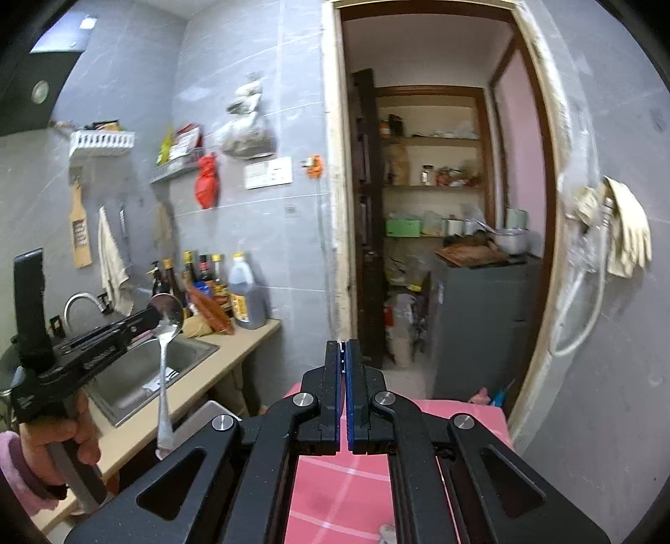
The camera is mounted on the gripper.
distance the pink checked cloth seen at [335, 481] to the surface at [479, 83]:
236.9 cm
viewer distance to the pink checked cloth seen at [335, 481]:
31.8 cm
sensor-to-surface at [356, 390] distance:
8.6 cm
estimated 3D distance, the surface at [252, 106] to the surface at [548, 249]:
106.1 cm
the surface at [142, 203] to the surface at [434, 279] dist:
146.9 cm
direct distance the surface at [356, 390]–the surface at [387, 343]:
176.5 cm
the surface at [252, 106] distance from viewpoint:
63.3 cm
closer to camera (the surface at [548, 249] vs the surface at [387, 343]):
the surface at [548, 249]
